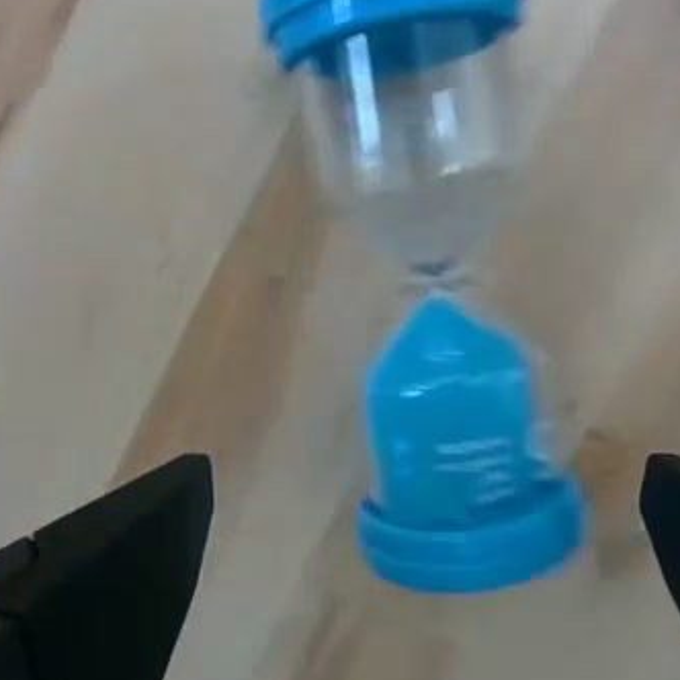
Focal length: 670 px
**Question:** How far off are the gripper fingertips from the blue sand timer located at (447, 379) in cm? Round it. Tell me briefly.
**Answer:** approx 2 centimeters

